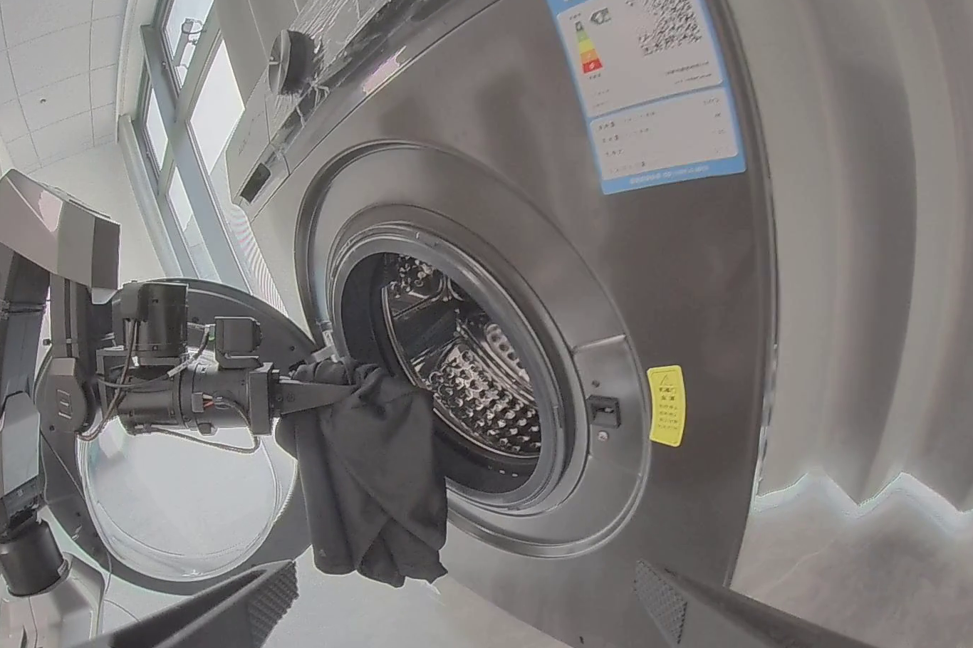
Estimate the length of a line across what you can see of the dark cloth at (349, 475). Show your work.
Actual size: about 13.0 cm
Opposite edges: (301, 483), (437, 461)
Apparent size = sqrt((437 - 301)^2 + (483 - 461)^2) = 138 px
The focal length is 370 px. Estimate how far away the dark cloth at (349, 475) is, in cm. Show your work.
Distance from the camera = focal length * actual size / apparent size = 370 * 13.0 / 138 = 34.9 cm
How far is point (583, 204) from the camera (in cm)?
17.3
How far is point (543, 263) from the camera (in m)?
0.215
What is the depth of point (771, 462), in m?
0.523
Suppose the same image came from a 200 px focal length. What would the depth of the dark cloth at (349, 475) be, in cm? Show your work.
Distance from the camera = focal length * actual size / apparent size = 200 * 13.0 / 138 = 18.8 cm
